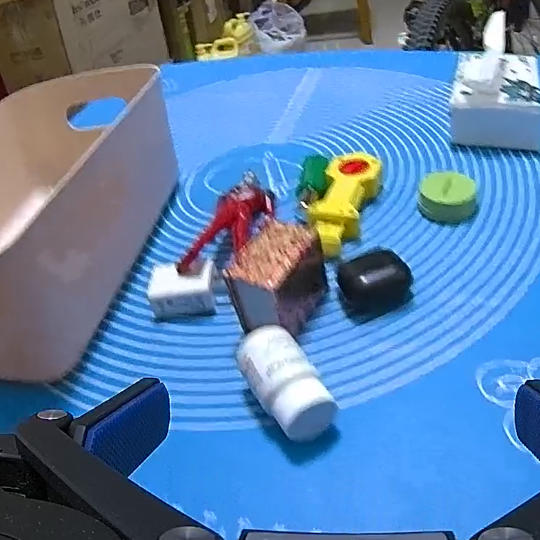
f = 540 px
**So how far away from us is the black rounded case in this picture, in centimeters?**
35

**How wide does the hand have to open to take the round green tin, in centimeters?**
5

